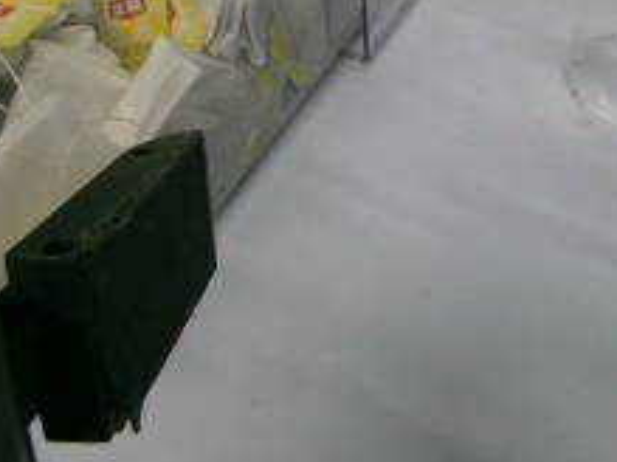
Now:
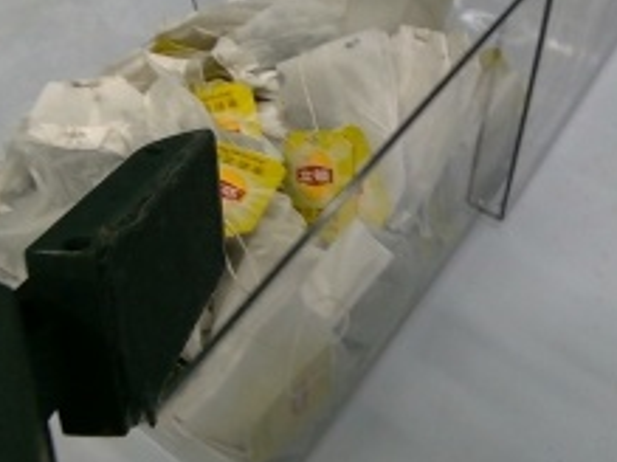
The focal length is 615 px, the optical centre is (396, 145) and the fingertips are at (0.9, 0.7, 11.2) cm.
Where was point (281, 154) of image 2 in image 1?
out of view
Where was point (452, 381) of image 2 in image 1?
[310, 227]
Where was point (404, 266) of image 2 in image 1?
[238, 99]
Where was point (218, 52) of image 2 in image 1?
out of view
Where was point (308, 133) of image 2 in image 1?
out of view
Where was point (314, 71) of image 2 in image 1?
out of view
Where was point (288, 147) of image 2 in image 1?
out of view
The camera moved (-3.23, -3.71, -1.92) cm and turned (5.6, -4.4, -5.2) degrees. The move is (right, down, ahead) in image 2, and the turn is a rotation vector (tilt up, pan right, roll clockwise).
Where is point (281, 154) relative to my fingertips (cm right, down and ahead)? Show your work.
In image 1: out of view, so can't triangulate
Estimated depth ≈ 20.5 cm
Right of the camera = (x - centre x) · depth / focal length = (281 - 396) · 20.5 / 615 = -3.8 cm
Down from the camera = (y - centre y) · depth / focal length = (154 - 145) · 20.5 / 615 = 0.3 cm
Offset = (right, down, depth) - fingertips = (-3.8, 0.3, 20.5) - (0.9, 0.7, 11.2) = (-4.7, -0.4, 9.3) cm
Between the fingers? no
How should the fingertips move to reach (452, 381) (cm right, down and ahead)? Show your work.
In image 1: (310, 227)
Lens distortion: small
Without the rotation = (310, 227) rotated by (-5.6, 4.4, 5.2) degrees = (347, 282)
Shift in x = 347 - 452 = -105 px
Pixels from centre = 347 - 396 = -49 px
Depth = (focal length · move right - pixels from centre · move ahead) / shift = (615 · (-3.23) - (-49) · (-1.92)) / (-105) = (-1986.45 - 94.08) / (-105) = -2080.53 / (-105) = 19.8 cm
Right of the camera = (x - centre x) · depth / focal length = (452 - 396) · 19.8 / 615 = 1.8 cm
Down from the camera = (y - centre y) · depth / focal length = (381 - 145) · 19.8 / 615 = 7.6 cm
Offset = (right, down, depth) - fingertips = (1.8, 7.6, 19.8) - (0.9, 0.7, 11.2) = (0.9, 6.9, 8.6) cm
Between the fingers? no
